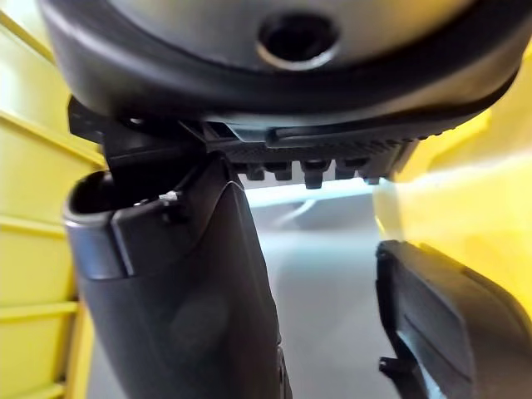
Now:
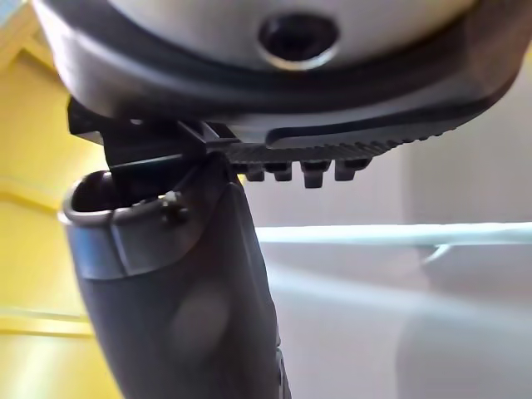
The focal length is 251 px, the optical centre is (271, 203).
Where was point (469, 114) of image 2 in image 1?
on the gripper
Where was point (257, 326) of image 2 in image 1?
on the gripper
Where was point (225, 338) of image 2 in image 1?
on the gripper
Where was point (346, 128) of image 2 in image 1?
on the gripper
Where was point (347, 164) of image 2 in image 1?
on the gripper
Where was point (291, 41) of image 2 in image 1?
on the gripper
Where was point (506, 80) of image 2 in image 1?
on the gripper
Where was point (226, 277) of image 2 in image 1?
on the gripper
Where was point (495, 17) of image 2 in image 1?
on the gripper
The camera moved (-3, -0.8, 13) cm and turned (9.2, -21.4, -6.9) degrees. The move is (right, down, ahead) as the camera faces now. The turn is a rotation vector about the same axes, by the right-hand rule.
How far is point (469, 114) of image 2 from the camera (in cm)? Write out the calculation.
Match in image 1: it moves with the camera, so can't triangulate
Depth ≈ 6.2 cm
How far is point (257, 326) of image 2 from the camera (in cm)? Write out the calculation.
Match in image 1: it moves with the camera, so can't triangulate
Depth ≈ 7.7 cm
